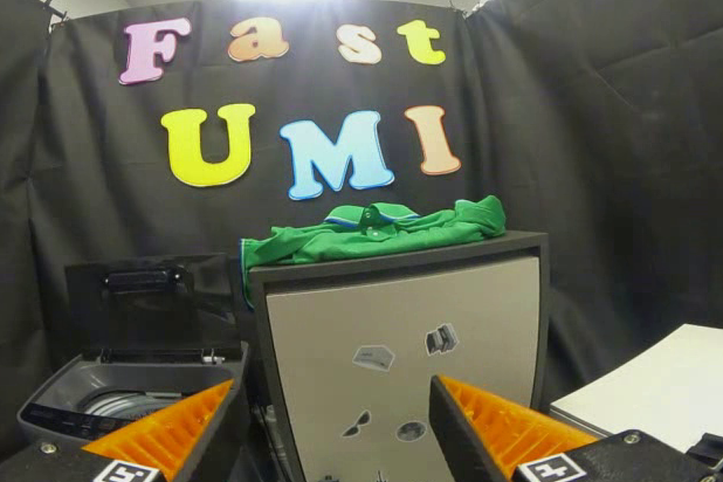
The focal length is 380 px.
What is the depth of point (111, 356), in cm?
66.2
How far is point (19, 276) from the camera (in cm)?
82.6
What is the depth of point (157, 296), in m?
0.68
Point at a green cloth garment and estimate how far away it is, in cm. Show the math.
Location: (445, 229)
Edge pixels: (242, 268), (498, 199)
Apparent size = sqrt((498 - 242)**2 + (268 - 199)**2) = 265 px
Real size ~ 35.5 cm
Distance from the camera = focal length * real size / apparent size = 380 * 35.5 / 265 = 50.9 cm
